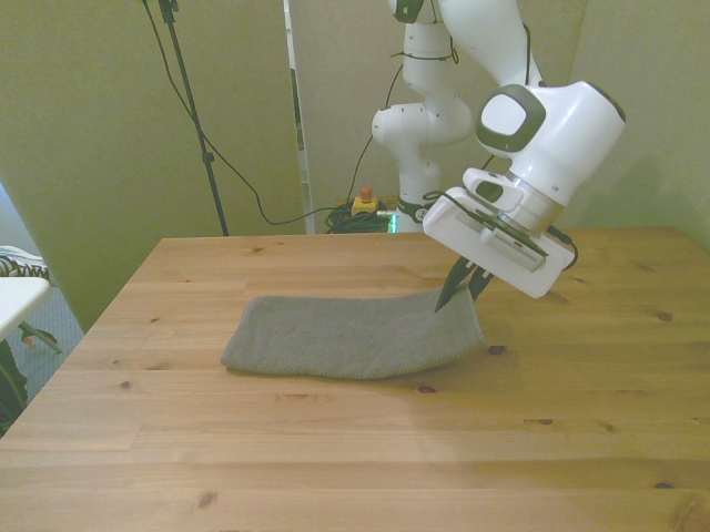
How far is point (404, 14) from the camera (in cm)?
81.2
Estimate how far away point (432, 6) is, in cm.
79.5
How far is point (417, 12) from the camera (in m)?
0.81
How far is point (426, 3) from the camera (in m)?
0.79
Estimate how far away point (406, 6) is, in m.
0.79
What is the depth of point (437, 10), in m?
0.81
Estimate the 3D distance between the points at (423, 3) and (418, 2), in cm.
0.9
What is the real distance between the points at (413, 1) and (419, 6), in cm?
2.0
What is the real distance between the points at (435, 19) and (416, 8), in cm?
5.5
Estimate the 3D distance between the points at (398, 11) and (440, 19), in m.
0.09
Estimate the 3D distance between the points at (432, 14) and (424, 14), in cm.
1.4
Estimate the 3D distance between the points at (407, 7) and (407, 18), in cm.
2.8
